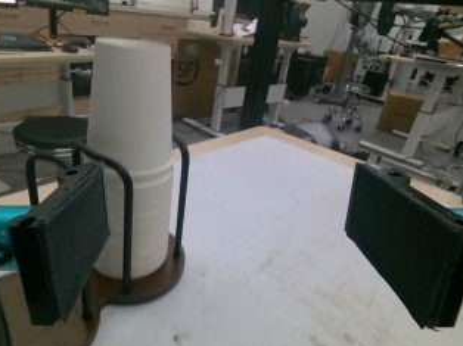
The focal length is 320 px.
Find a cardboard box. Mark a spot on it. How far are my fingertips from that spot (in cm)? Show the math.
Where the fingertips would meet: pixel (226, 197), depth ~ 11.4 cm
Cardboard box: pixel (404, 103), depth ~ 295.0 cm
Forward = object depth - fingertip depth = 295.0 - 11.4 = 283.6 cm
Right of the fingertips ~ 189.8 cm
Down from the fingertips ~ -68.3 cm
Straight-line distance = sqrt(forward**2 + right**2 + down**2) = sqrt(283.6**2 + 189.8**2 + (-68.3)**2) = 348.0 cm
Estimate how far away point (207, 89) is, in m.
2.784
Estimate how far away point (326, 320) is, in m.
0.284
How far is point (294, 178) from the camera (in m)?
0.533
